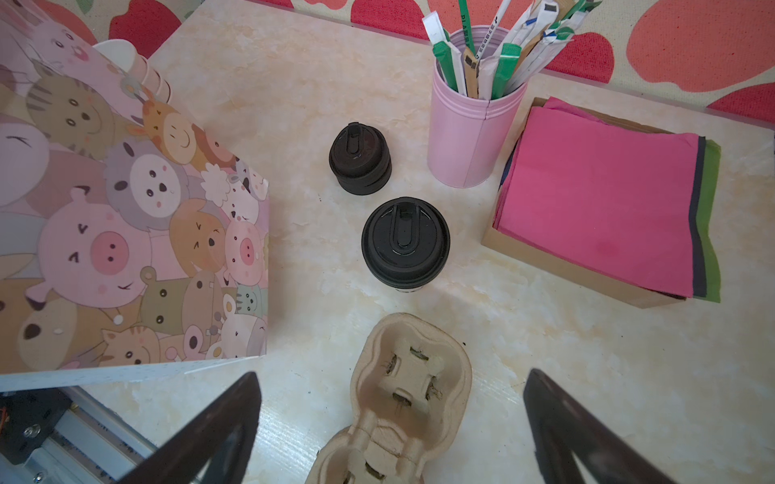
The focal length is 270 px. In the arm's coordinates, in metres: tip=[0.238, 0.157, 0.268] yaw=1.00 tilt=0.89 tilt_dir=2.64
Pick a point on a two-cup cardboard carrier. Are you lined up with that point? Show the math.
Two-cup cardboard carrier: pixel (413, 373)
Going straight down, the gripper lands at: (405, 372)
Offset right in the image: about 0.009 m
Offset up in the image: about 0.000 m
Image right, in the arm's axes = (cos(yaw), sin(yaw)) = (cos(1.00), sin(1.00)) = (0.540, 0.841)
Image up, in the arm's axes = (-sin(yaw), cos(yaw)) = (-0.841, 0.540)
Move = offset right * image right + offset up * image up = 0.009 * (0.540, 0.841) + 0.000 * (-0.841, 0.540) = (0.005, 0.008) m
Goal = tip + move = (0.238, 0.157) + (0.005, 0.008) = (0.243, 0.165) m
Distance to move = sqrt(0.005^2 + 0.008^2) = 0.009 m
Lined up (within 0.02 m)? 0.009 < 0.02, so yes
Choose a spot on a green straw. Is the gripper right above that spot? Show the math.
Green straw: pixel (465, 24)
Going straight down, the gripper lands at: (405, 372)
Offset right in the image: about 0.073 m
Offset up in the image: about 0.326 m
Image right, in the arm's axes = (cos(yaw), sin(yaw)) = (cos(1.00), sin(1.00)) = (0.540, 0.841)
Image up, in the arm's axes = (-sin(yaw), cos(yaw)) = (-0.841, 0.540)
Move = offset right * image right + offset up * image up = 0.073 * (0.540, 0.841) + 0.326 * (-0.841, 0.540) = (-0.235, 0.237) m
Goal = tip + move = (0.238, 0.157) + (-0.235, 0.237) = (0.003, 0.394) m
Distance to move = sqrt((-0.235)^2 + 0.237^2) = 0.334 m
Lined up (within 0.02 m)? 0.334 >= 0.02, so no
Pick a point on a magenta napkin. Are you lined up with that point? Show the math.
Magenta napkin: pixel (600, 200)
Going straight down, the gripper lands at: (405, 372)
Offset right in the image: about 0.246 m
Offset up in the image: about 0.185 m
Image right, in the arm's axes = (cos(yaw), sin(yaw)) = (cos(1.00), sin(1.00)) = (0.540, 0.841)
Image up, in the arm's axes = (-sin(yaw), cos(yaw)) = (-0.841, 0.540)
Move = offset right * image right + offset up * image up = 0.246 * (0.540, 0.841) + 0.185 * (-0.841, 0.540) = (-0.023, 0.307) m
Goal = tip + move = (0.238, 0.157) + (-0.023, 0.307) = (0.215, 0.464) m
Distance to move = sqrt((-0.023)^2 + 0.307^2) = 0.308 m
Lined up (within 0.02 m)? 0.308 >= 0.02, so no
